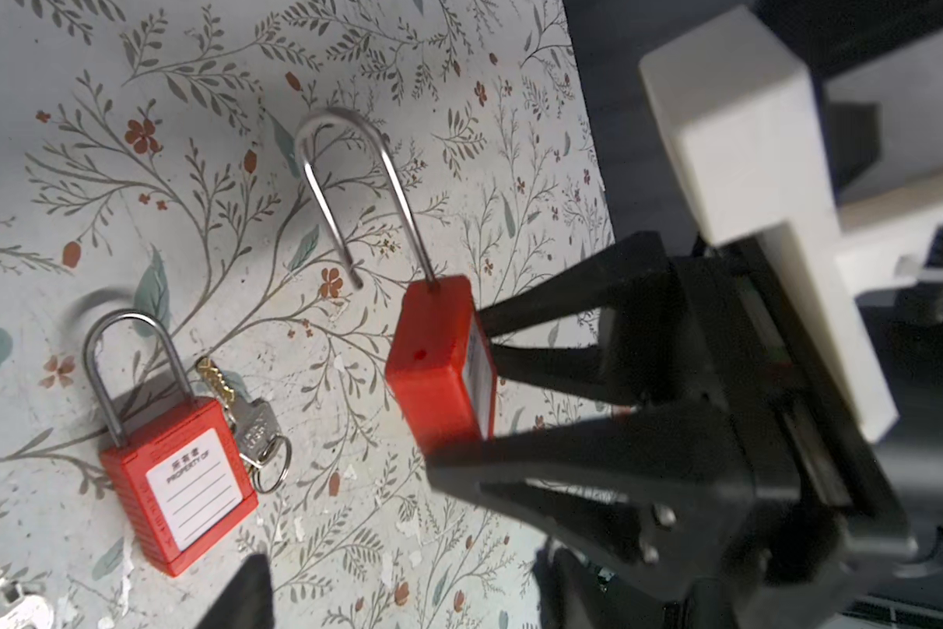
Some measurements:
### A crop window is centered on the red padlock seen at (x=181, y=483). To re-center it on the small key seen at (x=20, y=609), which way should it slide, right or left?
left

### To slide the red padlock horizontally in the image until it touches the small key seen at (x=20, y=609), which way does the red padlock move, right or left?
left

